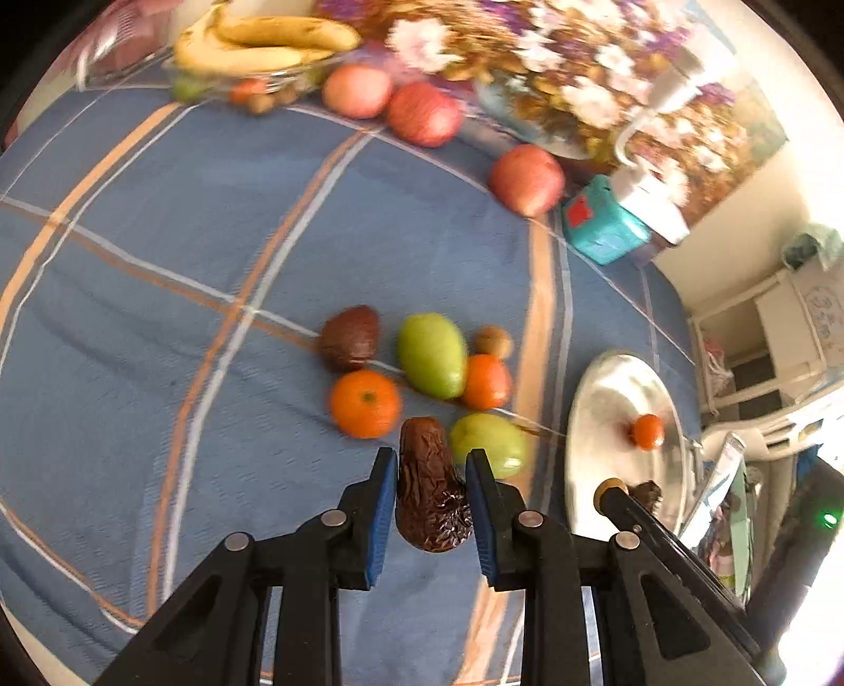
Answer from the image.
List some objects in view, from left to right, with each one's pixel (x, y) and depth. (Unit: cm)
1. red pomegranate: [419, 114], 24.2 cm
2. green fruit: [432, 351], 18.2 cm
3. green fruit: [505, 445], 18.4 cm
4. red pomegranate: [527, 179], 26.5 cm
5. teal pump bottle: [595, 224], 30.4 cm
6. silver metal tray: [617, 388], 29.2 cm

